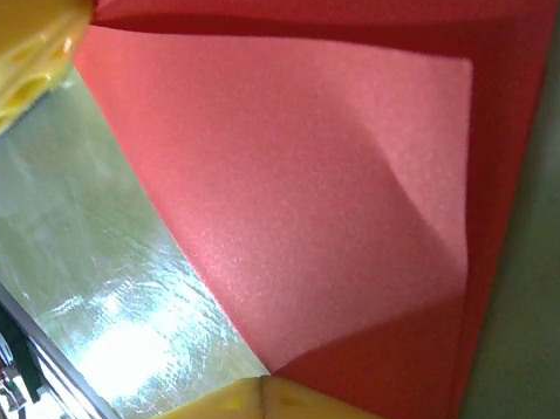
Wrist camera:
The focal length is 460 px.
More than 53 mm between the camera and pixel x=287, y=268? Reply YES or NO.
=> YES
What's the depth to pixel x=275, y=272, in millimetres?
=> about 77 mm
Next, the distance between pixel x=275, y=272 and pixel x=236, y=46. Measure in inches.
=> about 1.4 in
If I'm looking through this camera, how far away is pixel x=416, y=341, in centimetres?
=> about 6.2 cm
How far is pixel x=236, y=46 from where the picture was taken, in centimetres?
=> about 6.3 cm
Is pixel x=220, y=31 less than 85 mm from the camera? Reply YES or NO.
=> YES
